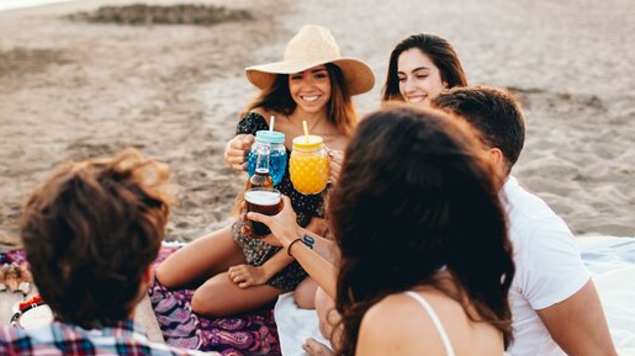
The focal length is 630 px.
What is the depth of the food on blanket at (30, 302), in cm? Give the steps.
Opposite edges: (16, 309), (42, 298)
Physical size ≈ 13.9 cm
Size in the image = √((42 − 16)² + (309 − 298)²) = 28 px
Distance from the camera = focal length × physical size / size in the image = 630 × 13.9 / 28 = 312.8 cm
